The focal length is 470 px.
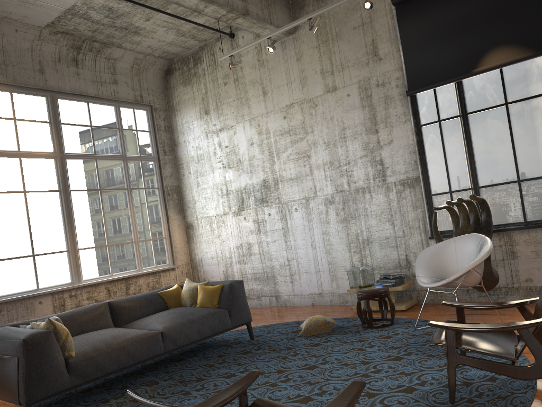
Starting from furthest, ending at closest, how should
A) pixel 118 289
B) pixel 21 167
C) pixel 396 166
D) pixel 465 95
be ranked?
1. pixel 118 289
2. pixel 21 167
3. pixel 396 166
4. pixel 465 95

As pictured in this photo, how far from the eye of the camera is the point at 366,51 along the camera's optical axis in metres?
7.26

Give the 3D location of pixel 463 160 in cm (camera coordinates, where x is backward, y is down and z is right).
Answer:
(-661, -81, 271)

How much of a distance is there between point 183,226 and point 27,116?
363 cm

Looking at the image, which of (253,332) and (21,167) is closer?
(253,332)

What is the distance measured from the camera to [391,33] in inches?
276

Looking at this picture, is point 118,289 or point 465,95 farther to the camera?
point 118,289

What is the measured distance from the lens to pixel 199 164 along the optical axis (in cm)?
965

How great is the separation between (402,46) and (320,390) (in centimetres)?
516

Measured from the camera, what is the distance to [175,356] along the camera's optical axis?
235 inches

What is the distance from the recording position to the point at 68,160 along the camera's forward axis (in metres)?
8.23

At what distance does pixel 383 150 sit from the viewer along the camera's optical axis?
23.7 feet

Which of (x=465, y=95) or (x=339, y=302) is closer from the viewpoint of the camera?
(x=465, y=95)

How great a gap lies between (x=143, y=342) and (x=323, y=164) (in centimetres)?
428

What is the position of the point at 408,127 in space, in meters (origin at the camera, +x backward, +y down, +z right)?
(-6.95, -1.35, 2.03)

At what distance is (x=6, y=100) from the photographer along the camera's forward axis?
24.7 feet

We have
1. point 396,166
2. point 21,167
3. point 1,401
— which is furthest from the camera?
point 21,167

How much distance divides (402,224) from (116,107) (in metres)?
5.86

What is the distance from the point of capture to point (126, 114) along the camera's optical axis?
933 cm

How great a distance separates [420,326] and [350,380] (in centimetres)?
187

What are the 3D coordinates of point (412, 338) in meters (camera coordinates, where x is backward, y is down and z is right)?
(-5.17, 1.32, 1.55)

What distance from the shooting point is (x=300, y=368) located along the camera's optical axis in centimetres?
470

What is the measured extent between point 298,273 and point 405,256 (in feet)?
6.63
